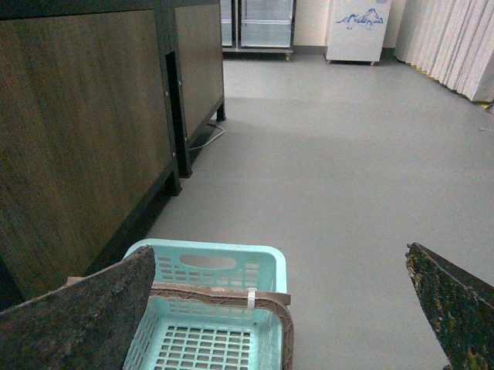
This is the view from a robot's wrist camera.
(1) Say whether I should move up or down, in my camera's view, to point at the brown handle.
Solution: Down.
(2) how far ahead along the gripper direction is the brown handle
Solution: 5.8 in.
